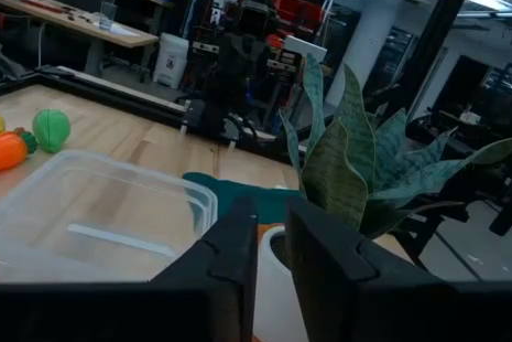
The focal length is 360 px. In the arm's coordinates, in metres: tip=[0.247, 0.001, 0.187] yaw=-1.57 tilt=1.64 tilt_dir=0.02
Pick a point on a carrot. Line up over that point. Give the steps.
Carrot: at (2, 152)
Going straight down, the gripper lands: below the image
Gap right in the image ≈ -0.240 m
Gap up in the image ≈ 0.285 m
Image right, in the arm's axes = (cos(yaw), sin(yaw)) = (cos(-1.57), sin(-1.57)) = (0.001, -1.000)
Image up, in the arm's axes = (-sin(yaw), cos(yaw)) = (1.000, 0.001)
Move = gap right · image right + gap up · image up = -0.240 · (0.001, -1.000) + 0.285 · (1.000, 0.001) = (0.285, 0.240) m
Target = tip + move = (0.247, 0.001) + (0.285, 0.240) = (0.532, 0.241) m
Distance to move = √(0.285² + 0.240²) = 0.373 m
Already lined up (within 0.02 m)? 0.373 ≥ 0.02, so no
